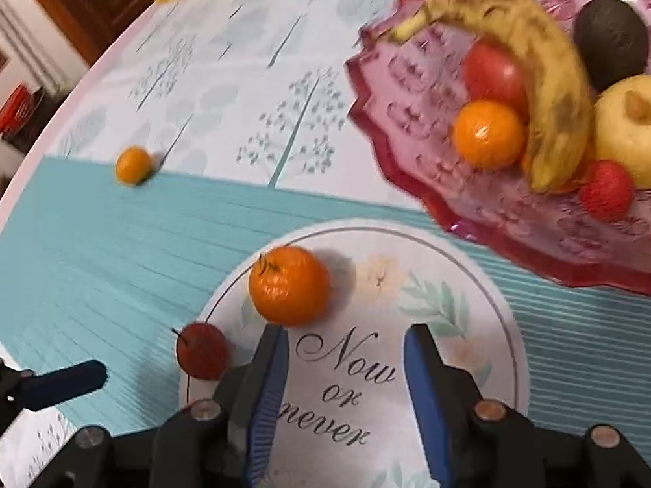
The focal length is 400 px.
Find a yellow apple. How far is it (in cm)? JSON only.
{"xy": [644, 119], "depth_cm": 16.8}
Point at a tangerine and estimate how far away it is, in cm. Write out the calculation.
Position in the image: (287, 281)
Opposite edges: (248, 285), (330, 285)
Apparent size = 330 - 248 = 82 px
Real size ≈ 4.4 cm
Distance from the camera = focal length × real size / apparent size = 400 × 4.4 / 82 = 21.5 cm
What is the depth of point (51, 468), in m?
0.051
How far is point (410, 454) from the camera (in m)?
0.178
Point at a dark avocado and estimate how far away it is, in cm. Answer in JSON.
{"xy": [612, 40], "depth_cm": 18.0}
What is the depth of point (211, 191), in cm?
29.8
